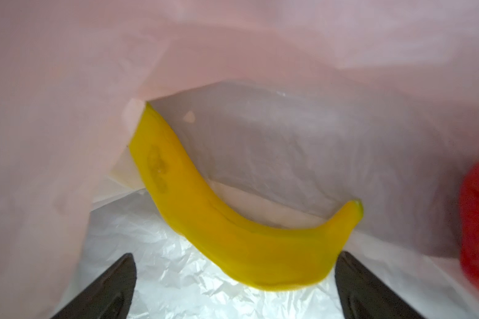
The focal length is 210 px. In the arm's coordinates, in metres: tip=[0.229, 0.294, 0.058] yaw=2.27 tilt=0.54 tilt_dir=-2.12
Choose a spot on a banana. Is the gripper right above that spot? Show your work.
Banana: at (276, 259)
Where the gripper would land: (242, 244)
Gap right in the picture ≈ 0.020 m
Gap up in the picture ≈ -0.008 m
Picture right, in the arm's axes = (cos(yaw), sin(yaw)) = (cos(2.27), sin(2.27)) = (-0.644, 0.765)
Picture up, in the arm's axes = (-sin(yaw), cos(yaw)) = (-0.765, -0.644)
Move = gap right × picture right + gap up × picture up = 0.020 × (-0.644, 0.765) + (-0.008) × (-0.765, -0.644) = (-0.007, 0.020) m
Goal = tip + move = (0.229, 0.294) + (-0.007, 0.020) = (0.222, 0.314) m
Length of the move = √((-0.007)² + 0.020²) = 0.021 m
Lined up (within 0.02 m)? 0.021 ≥ 0.02, so no
